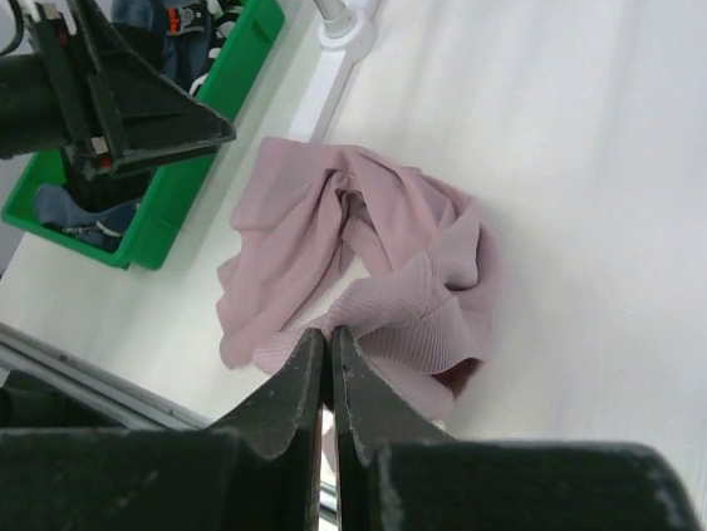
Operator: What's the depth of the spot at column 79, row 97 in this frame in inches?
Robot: 11.1 inches
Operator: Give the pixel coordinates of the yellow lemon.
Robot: I'd need a view that shows the yellow lemon, and this one doesn't.
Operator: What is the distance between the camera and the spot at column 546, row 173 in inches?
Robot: 15.3 inches
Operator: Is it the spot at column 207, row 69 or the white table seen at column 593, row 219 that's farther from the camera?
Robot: the spot at column 207, row 69
